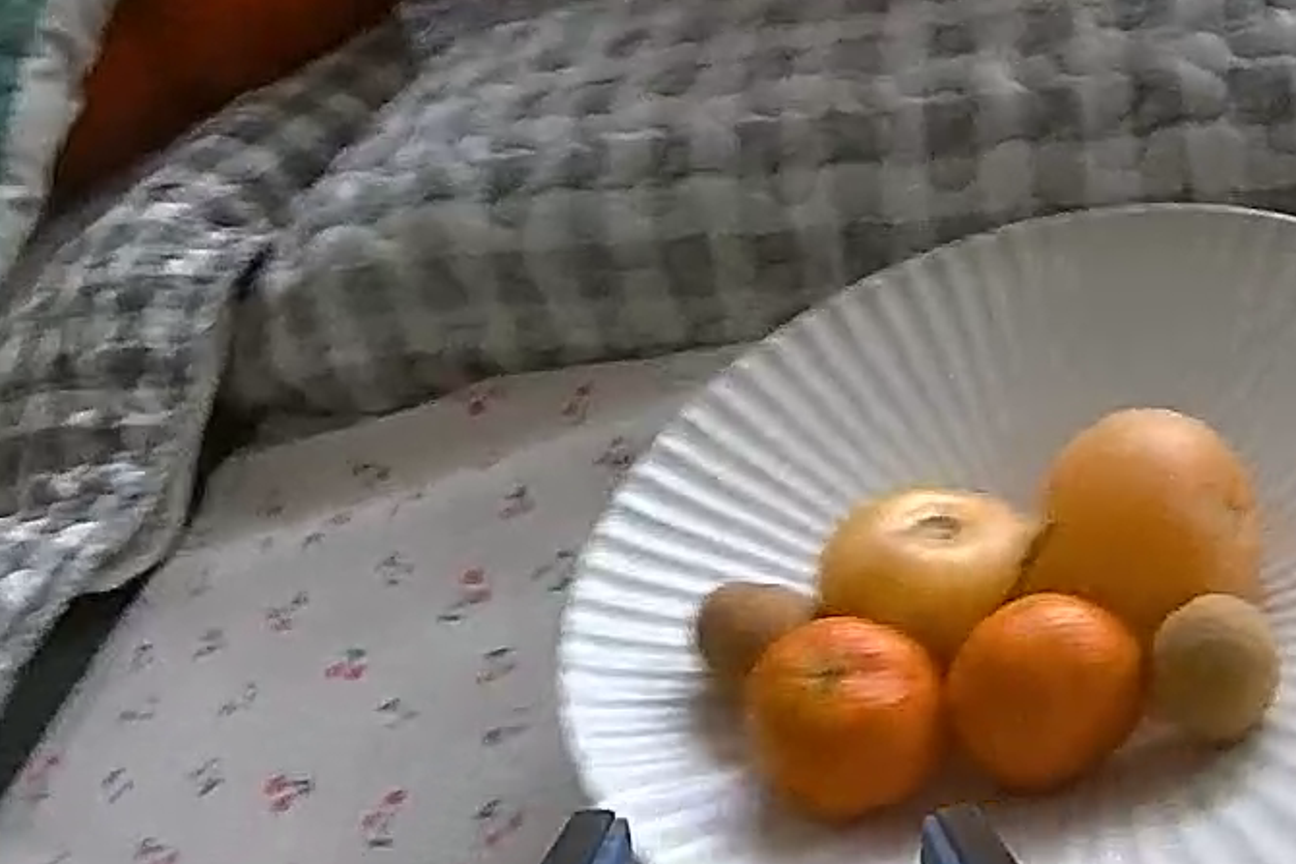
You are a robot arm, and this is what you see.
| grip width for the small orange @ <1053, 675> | 3.7 centimetres |
